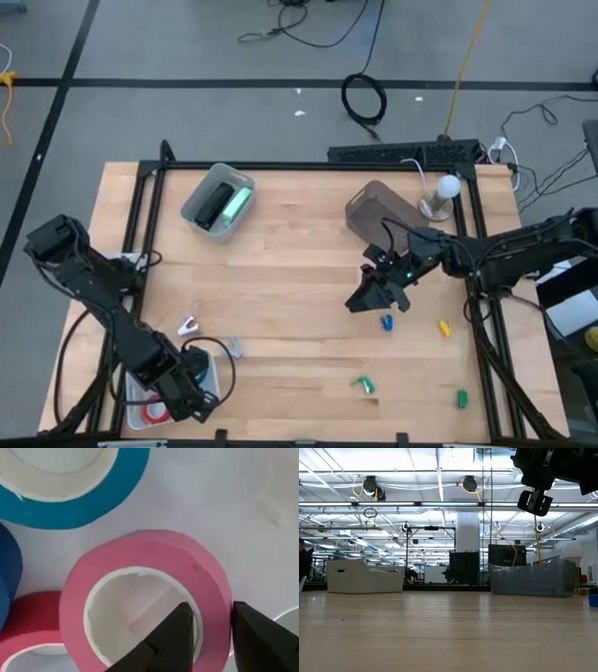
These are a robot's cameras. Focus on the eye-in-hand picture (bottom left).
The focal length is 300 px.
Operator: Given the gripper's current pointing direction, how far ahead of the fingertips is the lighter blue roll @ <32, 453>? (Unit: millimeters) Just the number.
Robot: 20
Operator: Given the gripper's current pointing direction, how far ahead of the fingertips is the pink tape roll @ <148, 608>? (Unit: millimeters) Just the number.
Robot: 21
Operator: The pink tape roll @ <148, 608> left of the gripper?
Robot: yes
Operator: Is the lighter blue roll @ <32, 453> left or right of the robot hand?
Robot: left
